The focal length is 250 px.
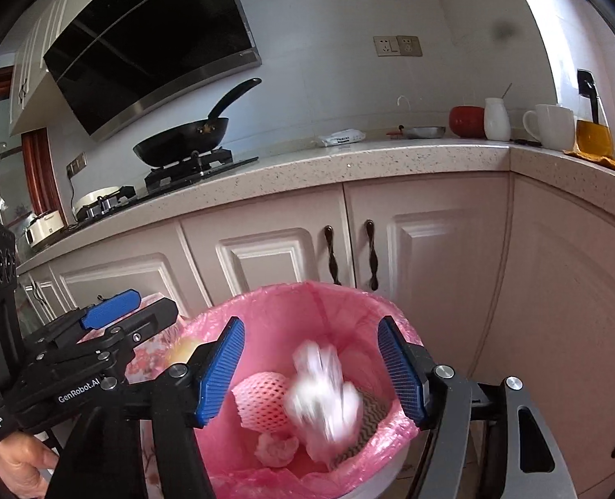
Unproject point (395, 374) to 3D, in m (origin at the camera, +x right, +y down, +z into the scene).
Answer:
(0.035, 0.050, 0.088)

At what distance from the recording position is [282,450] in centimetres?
24.2

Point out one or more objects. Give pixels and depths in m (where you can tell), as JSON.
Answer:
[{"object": "pink foam net sleeve", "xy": [262, 402]}, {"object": "speckled beige bench", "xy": [350, 161], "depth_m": 0.320}]

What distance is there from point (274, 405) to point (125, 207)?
484 millimetres

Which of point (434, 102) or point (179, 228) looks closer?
point (179, 228)

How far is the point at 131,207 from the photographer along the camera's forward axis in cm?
39.5

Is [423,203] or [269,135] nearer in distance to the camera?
[423,203]

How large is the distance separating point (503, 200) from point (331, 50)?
0.78 m

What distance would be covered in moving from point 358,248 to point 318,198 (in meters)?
0.11

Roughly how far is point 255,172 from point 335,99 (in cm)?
63.8

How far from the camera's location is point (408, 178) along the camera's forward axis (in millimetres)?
338

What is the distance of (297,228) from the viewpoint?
402 mm

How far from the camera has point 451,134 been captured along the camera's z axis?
0.68 meters

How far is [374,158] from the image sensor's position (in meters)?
0.32

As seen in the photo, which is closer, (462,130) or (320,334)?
(320,334)

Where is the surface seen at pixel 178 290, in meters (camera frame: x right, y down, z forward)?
(-0.281, 0.087, 0.494)

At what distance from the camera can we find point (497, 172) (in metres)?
0.30

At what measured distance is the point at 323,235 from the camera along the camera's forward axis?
1.318 ft
